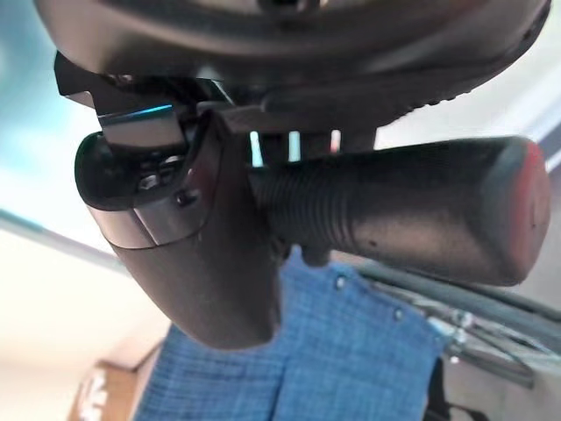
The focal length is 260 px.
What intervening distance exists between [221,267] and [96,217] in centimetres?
2.9

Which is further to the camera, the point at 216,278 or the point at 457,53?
the point at 216,278

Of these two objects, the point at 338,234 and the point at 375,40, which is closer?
the point at 375,40

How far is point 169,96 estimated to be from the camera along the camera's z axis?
0.181 feet

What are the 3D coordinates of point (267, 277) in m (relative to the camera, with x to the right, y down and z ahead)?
(-0.004, 0.018, 0.081)

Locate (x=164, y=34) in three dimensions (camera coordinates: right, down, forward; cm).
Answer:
(-1.8, -2.8, 4.0)

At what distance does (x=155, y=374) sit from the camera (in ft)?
0.469

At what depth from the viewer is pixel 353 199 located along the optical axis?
0.064 meters

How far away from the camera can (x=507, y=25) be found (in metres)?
0.042

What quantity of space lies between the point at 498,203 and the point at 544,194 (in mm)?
19

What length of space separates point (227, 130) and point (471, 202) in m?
0.056

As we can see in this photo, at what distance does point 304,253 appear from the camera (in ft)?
0.429

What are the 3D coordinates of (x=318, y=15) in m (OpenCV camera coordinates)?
(0.006, -0.031, 0.040)

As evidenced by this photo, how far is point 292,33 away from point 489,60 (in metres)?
0.037

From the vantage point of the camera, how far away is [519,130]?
1.473 feet

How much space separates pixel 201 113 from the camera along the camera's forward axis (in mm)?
61

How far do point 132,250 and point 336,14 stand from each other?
0.060 metres

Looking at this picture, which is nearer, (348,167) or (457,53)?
(457,53)

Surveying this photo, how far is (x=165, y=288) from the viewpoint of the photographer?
0.067 m

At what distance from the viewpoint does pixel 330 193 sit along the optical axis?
68 mm

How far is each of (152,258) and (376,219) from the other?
0.053m
